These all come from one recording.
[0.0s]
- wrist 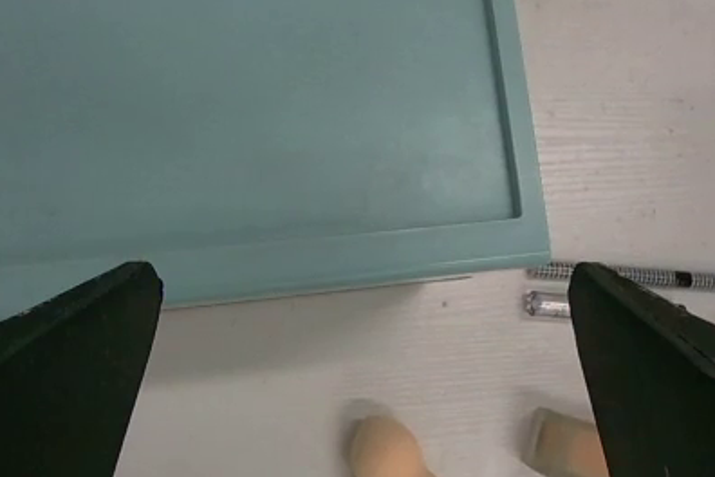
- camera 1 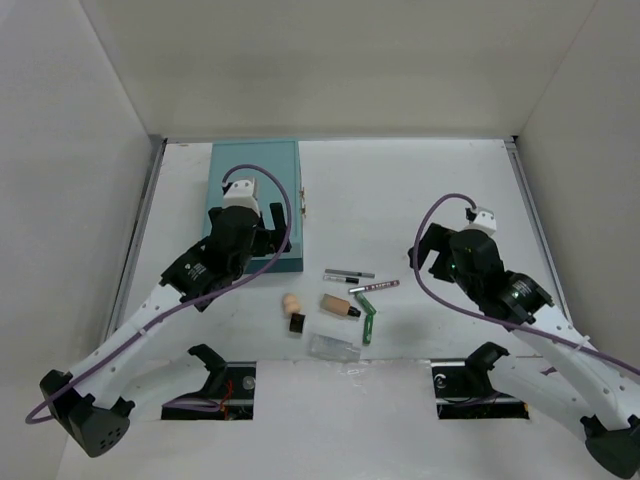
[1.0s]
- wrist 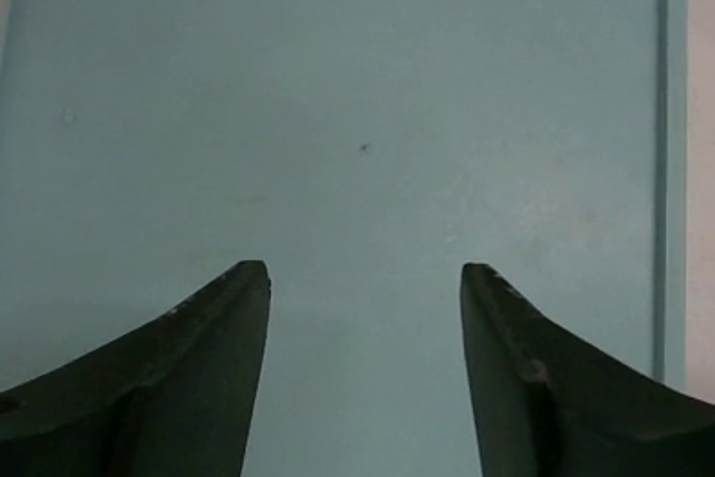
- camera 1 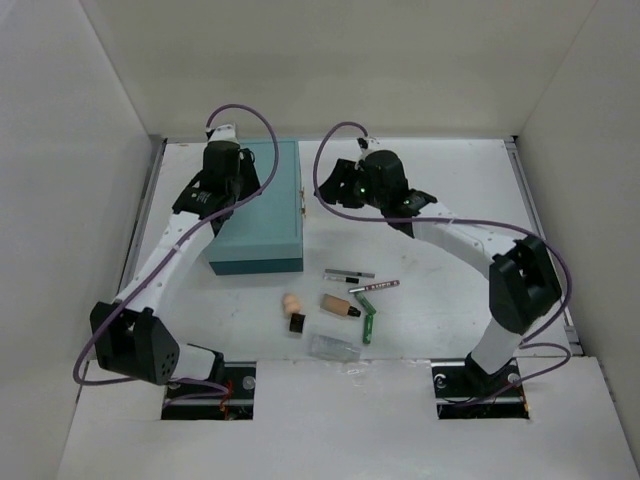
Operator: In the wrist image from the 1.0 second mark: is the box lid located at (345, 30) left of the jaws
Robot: yes
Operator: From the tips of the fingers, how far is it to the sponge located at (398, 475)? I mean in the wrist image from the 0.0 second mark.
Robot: 21.5cm from the fingertips.
